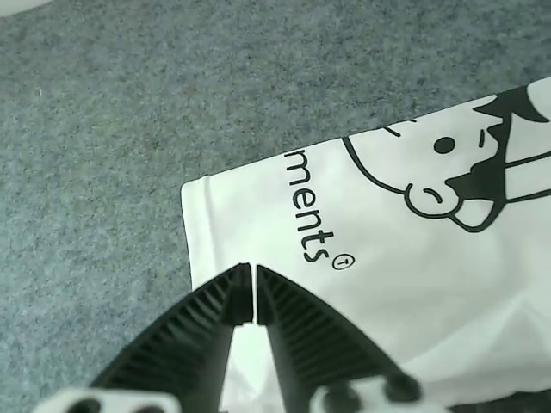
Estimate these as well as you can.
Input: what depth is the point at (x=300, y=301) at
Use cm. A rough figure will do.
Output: 12 cm
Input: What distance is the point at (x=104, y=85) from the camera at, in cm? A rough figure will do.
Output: 30 cm
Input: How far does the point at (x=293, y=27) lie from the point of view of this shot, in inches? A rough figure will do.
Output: 11 in
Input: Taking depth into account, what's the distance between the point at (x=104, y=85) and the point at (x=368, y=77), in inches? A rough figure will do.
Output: 8 in
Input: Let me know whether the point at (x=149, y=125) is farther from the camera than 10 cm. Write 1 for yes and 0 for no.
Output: 1
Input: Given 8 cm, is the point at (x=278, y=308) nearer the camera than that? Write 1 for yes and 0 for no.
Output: 0
